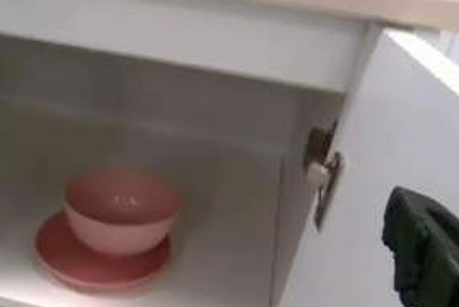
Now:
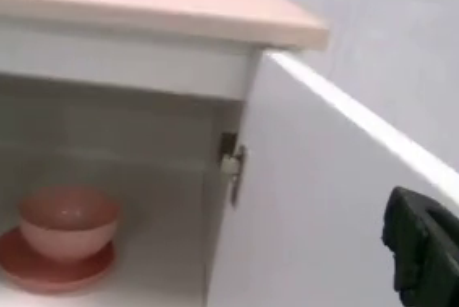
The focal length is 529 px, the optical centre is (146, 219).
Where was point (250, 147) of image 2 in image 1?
[348, 155]
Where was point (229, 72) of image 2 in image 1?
[332, 54]
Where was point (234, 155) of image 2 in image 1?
[326, 163]
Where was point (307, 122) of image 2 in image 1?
[451, 147]
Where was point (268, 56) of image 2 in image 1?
[389, 37]
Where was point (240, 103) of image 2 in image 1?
[342, 96]
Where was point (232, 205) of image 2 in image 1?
[316, 225]
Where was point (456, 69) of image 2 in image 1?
out of view
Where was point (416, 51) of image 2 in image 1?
out of view
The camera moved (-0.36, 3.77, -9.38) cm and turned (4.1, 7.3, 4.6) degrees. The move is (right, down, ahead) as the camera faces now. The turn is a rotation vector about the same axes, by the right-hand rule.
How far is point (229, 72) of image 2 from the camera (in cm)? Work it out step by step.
Match in image 1: (332, 54)
Lens distortion: small
Corrected for the turn = (332, 54) rotated by (-4.1, -7.3, -4.6) degrees = (245, 89)
Shift in y = 89 - 72 = 17 px
Pixels from centre = 89 - 219 = -130 px
Depth = (focal length · move down - pixels from centre · move ahead) / shift = (529 · 3.77 - (-130) · (-9.38)) / 17 = (1994.33 - 1219.4) / 17 = 774.93 / 17 = 45.6 cm
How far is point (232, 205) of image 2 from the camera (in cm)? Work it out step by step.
Match in image 1: (316, 225)
Lens distortion: small
Corrected for the turn = (316, 225) rotated by (-4.1, -7.3, -4.6) degrees = (246, 252)
Shift in y = 252 - 205 = 47 px
Pixels from centre = 252 - 219 = 33 px
Depth = (focal length · move down - pixels from centre · move ahead) / shift = (529 · 3.77 - 33 · (-9.38)) / 47 = (1994.33 - (-309.54)) / 47 = 2303.87 / 47 = 49.0 cm
